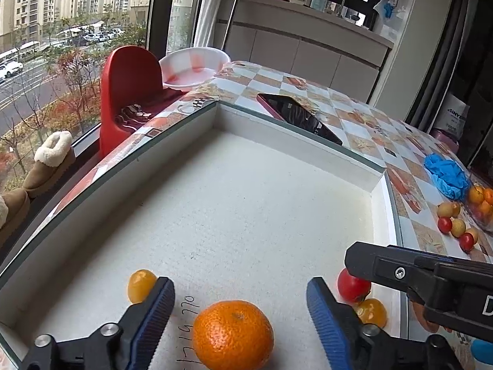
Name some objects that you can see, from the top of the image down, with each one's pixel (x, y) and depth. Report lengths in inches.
- white plastic basin: [184, 69]; 46.0 in
- red chair: [131, 74]; 28.4 in
- black smartphone: [286, 108]; 14.1 in
- brown fur-lined boot: [53, 158]; 23.5 in
- red cherry tomato: [444, 224]; 9.4 in
- yellow cherry tomato: [140, 283]; 4.5 in
- yellow cherry tomato: [370, 310]; 5.1 in

